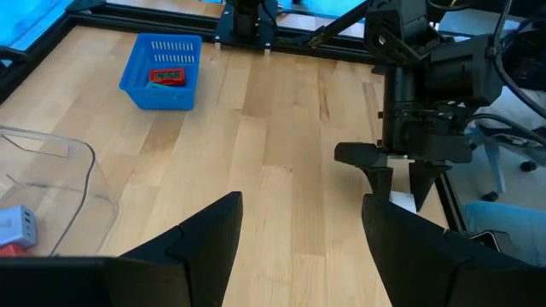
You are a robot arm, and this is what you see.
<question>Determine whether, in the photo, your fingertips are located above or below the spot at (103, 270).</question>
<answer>above</answer>
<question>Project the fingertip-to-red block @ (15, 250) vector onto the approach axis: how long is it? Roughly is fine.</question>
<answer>~15 centimetres</answer>
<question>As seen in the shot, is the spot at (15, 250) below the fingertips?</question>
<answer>yes</answer>
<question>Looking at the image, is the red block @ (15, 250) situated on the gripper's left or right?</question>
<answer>left</answer>
